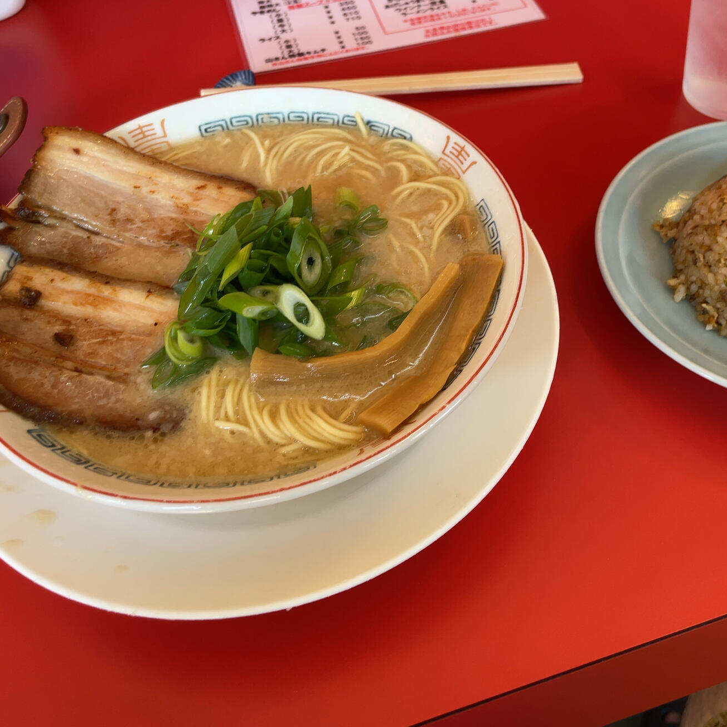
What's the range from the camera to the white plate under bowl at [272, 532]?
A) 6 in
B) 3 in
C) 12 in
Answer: C) 12 in
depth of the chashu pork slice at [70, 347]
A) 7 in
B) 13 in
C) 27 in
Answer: B) 13 in
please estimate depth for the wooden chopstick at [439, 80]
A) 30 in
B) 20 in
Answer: B) 20 in
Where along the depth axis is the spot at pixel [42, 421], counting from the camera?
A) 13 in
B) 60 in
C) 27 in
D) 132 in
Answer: A) 13 in
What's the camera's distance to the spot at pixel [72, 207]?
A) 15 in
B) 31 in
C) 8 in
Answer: A) 15 in
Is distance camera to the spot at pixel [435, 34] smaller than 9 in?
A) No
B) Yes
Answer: A) No
